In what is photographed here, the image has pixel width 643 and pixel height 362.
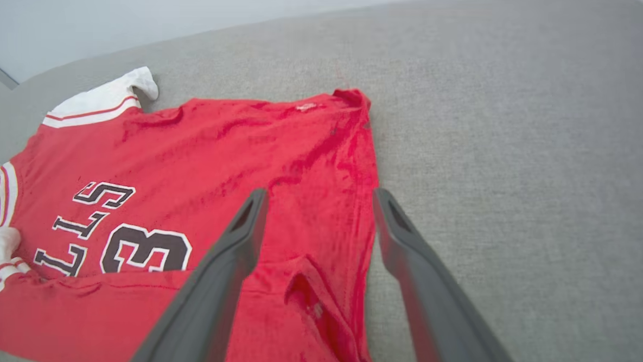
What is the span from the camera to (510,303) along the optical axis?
148 mm

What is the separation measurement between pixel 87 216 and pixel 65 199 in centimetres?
4.3

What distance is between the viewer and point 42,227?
23.5cm

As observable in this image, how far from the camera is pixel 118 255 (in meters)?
0.21

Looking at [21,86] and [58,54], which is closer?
[21,86]

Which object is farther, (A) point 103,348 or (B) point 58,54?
(B) point 58,54

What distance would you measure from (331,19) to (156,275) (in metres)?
0.36

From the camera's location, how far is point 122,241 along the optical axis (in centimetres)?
21.1

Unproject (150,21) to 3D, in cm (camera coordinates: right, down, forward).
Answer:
(-39.4, -36.7, 59.3)

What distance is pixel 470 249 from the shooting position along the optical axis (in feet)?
0.54

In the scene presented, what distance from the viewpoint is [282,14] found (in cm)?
55.2

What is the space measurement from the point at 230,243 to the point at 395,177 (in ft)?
0.48

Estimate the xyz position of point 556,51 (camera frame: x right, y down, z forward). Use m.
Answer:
(0.223, -0.122, 0.245)

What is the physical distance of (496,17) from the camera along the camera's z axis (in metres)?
0.29

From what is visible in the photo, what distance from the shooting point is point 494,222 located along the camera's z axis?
170 mm

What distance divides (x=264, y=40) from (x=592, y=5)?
1.290 feet

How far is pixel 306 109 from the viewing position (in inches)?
9.18

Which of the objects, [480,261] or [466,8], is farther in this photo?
[466,8]

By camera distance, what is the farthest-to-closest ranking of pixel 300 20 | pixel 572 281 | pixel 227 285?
pixel 300 20 > pixel 572 281 > pixel 227 285

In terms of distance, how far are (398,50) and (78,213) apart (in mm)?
353

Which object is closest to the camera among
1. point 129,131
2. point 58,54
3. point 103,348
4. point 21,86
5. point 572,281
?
point 572,281

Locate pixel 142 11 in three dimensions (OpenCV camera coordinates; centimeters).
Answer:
(-40.1, -38.1, 57.4)

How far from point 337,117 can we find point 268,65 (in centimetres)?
15.1
